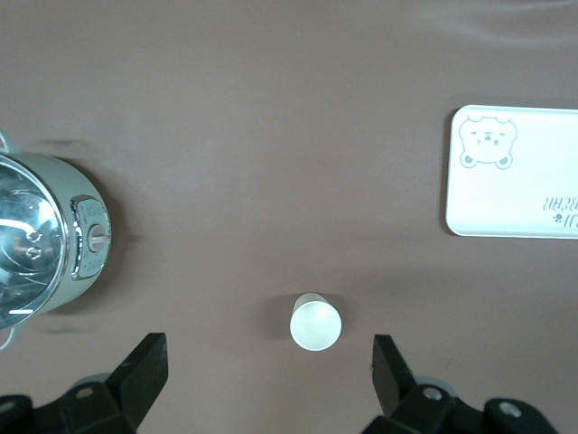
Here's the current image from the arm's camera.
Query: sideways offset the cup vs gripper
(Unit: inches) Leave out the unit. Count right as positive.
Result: 1.8
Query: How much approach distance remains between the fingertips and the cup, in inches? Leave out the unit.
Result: 13.4
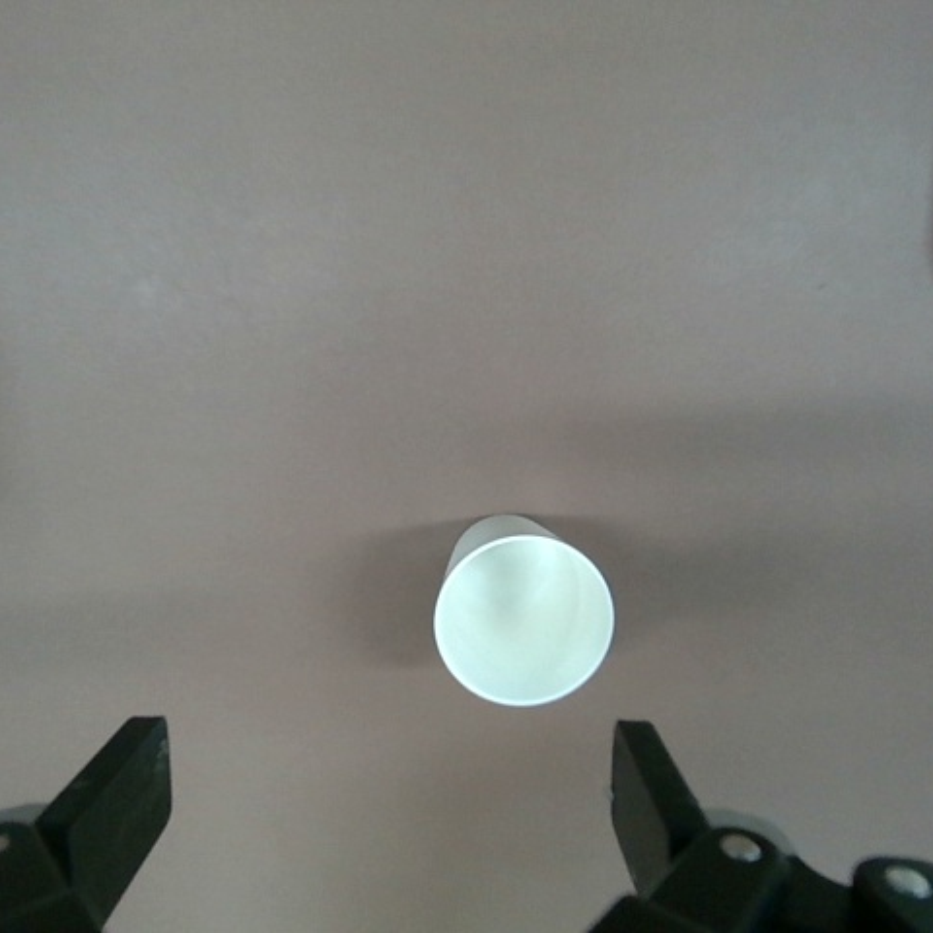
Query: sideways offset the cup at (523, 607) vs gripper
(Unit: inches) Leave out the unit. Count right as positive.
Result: 2.2
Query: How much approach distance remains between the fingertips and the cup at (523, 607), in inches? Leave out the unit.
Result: 9.4
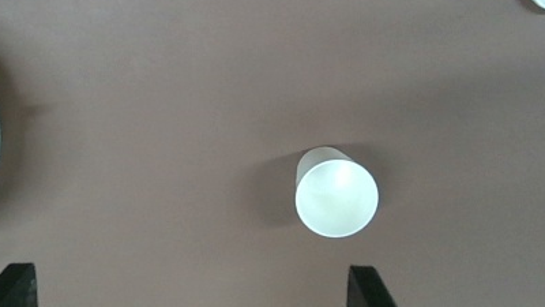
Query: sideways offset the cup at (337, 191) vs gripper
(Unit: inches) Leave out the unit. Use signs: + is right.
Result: 4.5
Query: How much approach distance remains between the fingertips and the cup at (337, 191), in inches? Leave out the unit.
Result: 12.7
